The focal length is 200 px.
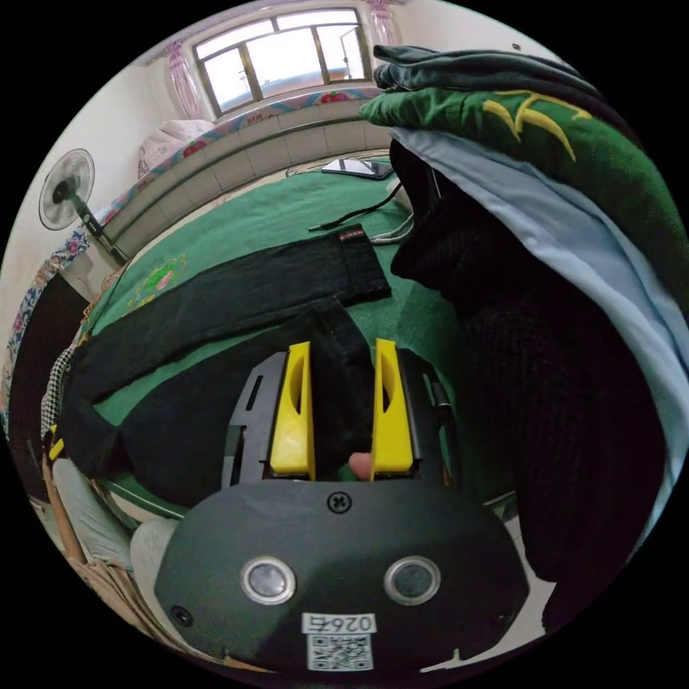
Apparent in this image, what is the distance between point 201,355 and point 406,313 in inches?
9.56

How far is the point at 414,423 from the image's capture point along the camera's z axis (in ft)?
0.235

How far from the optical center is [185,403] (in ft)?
0.587

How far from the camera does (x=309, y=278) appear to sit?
237 mm

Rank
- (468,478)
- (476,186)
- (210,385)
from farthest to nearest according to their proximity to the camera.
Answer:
(210,385)
(468,478)
(476,186)

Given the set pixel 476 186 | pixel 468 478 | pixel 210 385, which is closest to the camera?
pixel 476 186

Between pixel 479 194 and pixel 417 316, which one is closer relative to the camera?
pixel 479 194

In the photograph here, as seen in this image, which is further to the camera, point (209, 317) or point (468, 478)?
point (209, 317)

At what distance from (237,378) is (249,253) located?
0.211 m

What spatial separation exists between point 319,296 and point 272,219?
0.265 metres

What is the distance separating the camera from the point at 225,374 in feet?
0.611

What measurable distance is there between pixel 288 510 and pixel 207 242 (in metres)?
0.528

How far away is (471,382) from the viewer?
0.158 metres

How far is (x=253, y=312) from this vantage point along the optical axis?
223mm

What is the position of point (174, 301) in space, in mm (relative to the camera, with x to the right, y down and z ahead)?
(-307, -85, 279)

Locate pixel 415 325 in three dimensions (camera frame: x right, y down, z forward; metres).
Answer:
(0.070, -0.024, 0.194)

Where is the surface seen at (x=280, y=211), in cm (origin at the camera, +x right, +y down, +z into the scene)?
(-13.6, -28.9, 35.5)

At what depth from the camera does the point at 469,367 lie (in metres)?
0.164

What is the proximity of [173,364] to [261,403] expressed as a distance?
0.238 m

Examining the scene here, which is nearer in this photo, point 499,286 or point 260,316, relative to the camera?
point 499,286

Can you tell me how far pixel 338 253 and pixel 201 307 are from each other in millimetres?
208

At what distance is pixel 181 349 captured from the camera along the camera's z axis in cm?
21.5

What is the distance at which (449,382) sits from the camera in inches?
6.40
